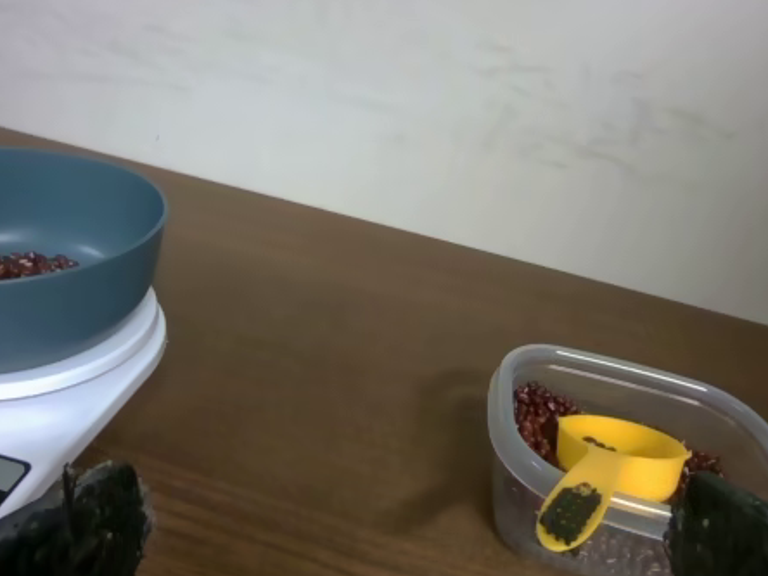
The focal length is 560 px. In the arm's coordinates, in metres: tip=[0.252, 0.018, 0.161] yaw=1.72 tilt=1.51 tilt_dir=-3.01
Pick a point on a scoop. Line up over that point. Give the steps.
Scoop: pixel (611, 464)
Spot straight below the gripper: below the picture
Offset right in the picture ≈ 0.112 m
Offset up in the picture ≈ 0.122 m
Picture right, in the arm's axes = (cos(yaw), sin(yaw)) = (cos(1.72), sin(1.72)) = (-0.149, 0.989)
Picture up, in the arm's axes = (-sin(yaw), cos(yaw)) = (-0.989, -0.149)
Move = offset right * picture right + offset up * picture up = 0.112 * (-0.149, 0.989) + 0.122 * (-0.989, -0.149) = (-0.137, 0.093) m
Goal = tip + move = (0.252, 0.018) + (-0.137, 0.093) = (0.115, 0.111) m
Length of the move = sqrt((-0.137)^2 + 0.093^2) = 0.166 m
Lined up before the move (within 0.02 m)? 0.166 >= 0.02, so no
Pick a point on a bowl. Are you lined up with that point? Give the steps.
Bowl: pixel (7, 222)
Spot straight below the gripper: below the picture
Offset right in the picture ≈ -0.243 m
Offset up in the picture ≈ 0.264 m
Picture right, in the arm's axes = (cos(yaw), sin(yaw)) = (cos(1.72), sin(1.72)) = (-0.149, 0.989)
Picture up, in the arm's axes = (-sin(yaw), cos(yaw)) = (-0.989, -0.149)
Move = offset right * picture right + offset up * picture up = -0.243 * (-0.149, 0.989) + 0.264 * (-0.989, -0.149) = (-0.225, -0.280) m
Goal = tip + move = (0.252, 0.018) + (-0.225, -0.280) = (0.027, -0.262) m
Length of the move = sqrt((-0.225)^2 + (-0.280)^2) = 0.359 m
Lined up (within 0.02 m)? 0.359 >= 0.02, so no
